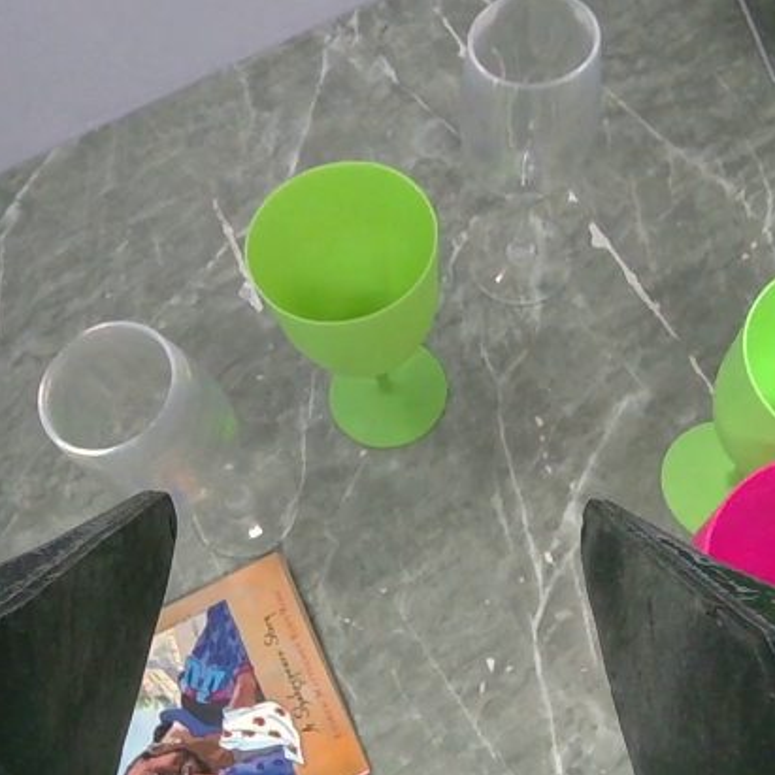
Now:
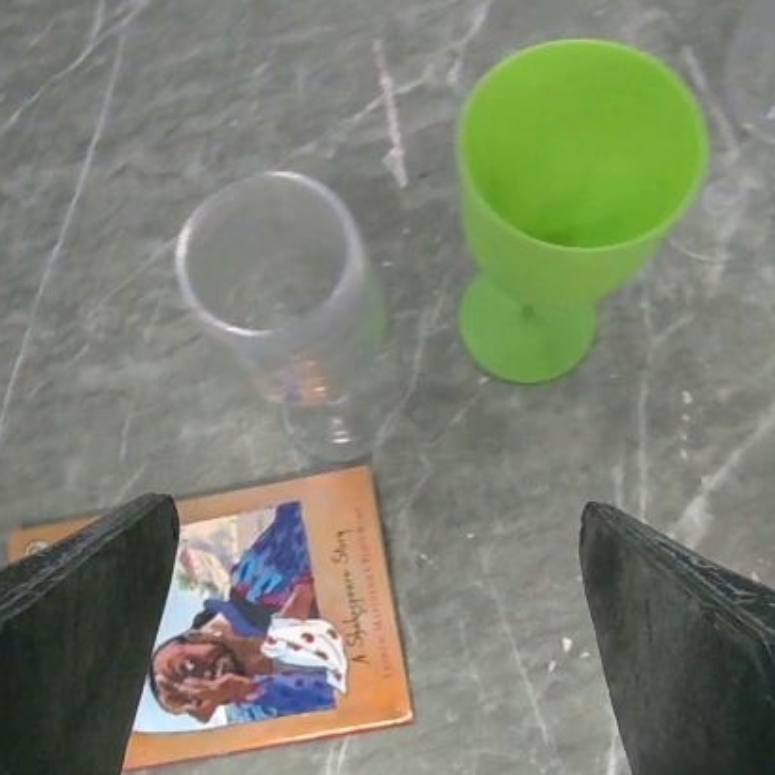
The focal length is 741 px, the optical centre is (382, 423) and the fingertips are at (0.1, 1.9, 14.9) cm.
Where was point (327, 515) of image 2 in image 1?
[251, 606]
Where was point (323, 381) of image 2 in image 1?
[198, 481]
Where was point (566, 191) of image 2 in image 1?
[368, 279]
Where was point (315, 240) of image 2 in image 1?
[152, 368]
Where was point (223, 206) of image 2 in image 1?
[68, 360]
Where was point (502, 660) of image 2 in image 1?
[437, 695]
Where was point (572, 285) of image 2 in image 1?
[381, 348]
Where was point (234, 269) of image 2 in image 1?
[90, 407]
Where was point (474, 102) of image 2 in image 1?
[252, 234]
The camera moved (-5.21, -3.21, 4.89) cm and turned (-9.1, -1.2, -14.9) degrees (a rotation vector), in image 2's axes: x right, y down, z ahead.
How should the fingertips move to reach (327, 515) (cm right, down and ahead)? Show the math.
Match in image 1: (251, 606)
Lens distortion: small
Without the rotation = (251, 606) rotated by (9.1, 1.2, 14.9) degrees = (243, 449)
Shift in x = 243 − 327 = -84 px
Pixels from centre = 243 − 382 = -139 px
Depth = (focal length × move right − pixels from centre × move ahead) / shift = (741 × (-5.21) − (-139) × 4.89) / (-84) = (-3860.61 − (-679.71)) / (-84) = -3180.9 / (-84) = 37.9 cm
Right of the camera = (x − centre x) × depth / focal length = (327 − 382) × 37.9 / 741 = -2.8 cm
Down from the camera = (y − centre y) × depth / focal length = (515 − 423) × 37.9 / 741 = 4.7 cm
From the fingertips = (right, down, depth) − fingertips = (-2.8, 4.7, 37.9) − (0.1, 1.9, 14.9) = (-2.9, 2.8, 23.0) cm
Would the fingertips close on that exact spot? no
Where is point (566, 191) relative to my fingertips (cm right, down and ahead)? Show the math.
Match in image 1: (368, 279)
Lens distortion: small
Without the rotation = (368, 279) rotated by (9.1, 1.2, 14.9) degrees = (438, 157)
Shift in x = 438 − 566 = -128 px
Pixels from centre = 438 − 382 = 56 px
Depth = (focal length × move right − pixels from centre × move ahead) / shift = (741 × (-5.21) − 56 × 4.89) / (-128) = (-3860.61 − 273.84) / (-128) = -4134.45 / (-128) = 32.3 cm
Right of the camera = (x − centre x) × depth / focal length = (566 − 382) × 32.3 / 741 = 8.0 cm
Down from the camera = (y − centre y) × depth / focal length = (191 − 423) × 32.3 / 741 = -10.1 cm
From the fingertips = (right, down, depth) − fingertips = (8.0, -10.1, 32.3) − (0.1, 1.9, 14.9) = (7.9, -12.0, 17.4) cm
Would the fingertips close on that exact spot? no
